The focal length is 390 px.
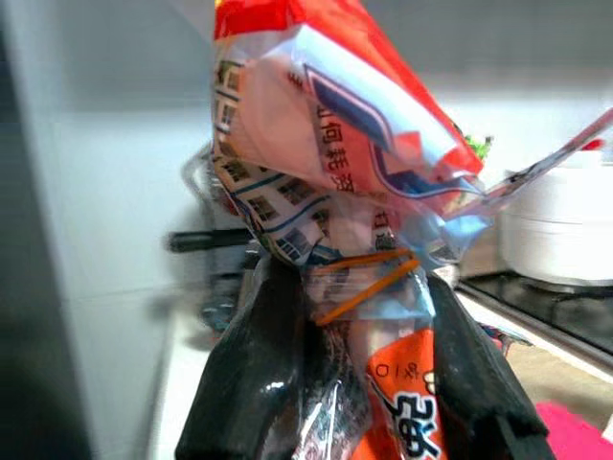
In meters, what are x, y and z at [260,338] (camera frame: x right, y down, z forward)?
(-0.008, 0.017, 0.063)

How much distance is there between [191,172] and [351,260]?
20.34 inches

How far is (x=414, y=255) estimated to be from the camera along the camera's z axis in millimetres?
67

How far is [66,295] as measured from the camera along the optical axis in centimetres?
54.6

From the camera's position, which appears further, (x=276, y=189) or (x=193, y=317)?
(x=193, y=317)

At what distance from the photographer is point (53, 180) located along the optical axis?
520 mm

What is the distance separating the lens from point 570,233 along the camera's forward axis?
532 millimetres

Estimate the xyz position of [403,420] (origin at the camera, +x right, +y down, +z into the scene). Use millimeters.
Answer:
(15, 30, 61)

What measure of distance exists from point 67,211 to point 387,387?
581 millimetres

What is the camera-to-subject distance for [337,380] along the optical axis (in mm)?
68

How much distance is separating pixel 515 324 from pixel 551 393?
16.7cm

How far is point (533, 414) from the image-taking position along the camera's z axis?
0.186 feet

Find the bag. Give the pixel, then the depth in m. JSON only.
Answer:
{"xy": [330, 183], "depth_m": 0.063}

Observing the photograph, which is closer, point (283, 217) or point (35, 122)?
point (283, 217)

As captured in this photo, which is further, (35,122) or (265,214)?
(35,122)

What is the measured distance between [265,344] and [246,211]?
2.3 cm

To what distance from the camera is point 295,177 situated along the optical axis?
2.56 inches

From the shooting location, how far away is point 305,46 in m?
0.063
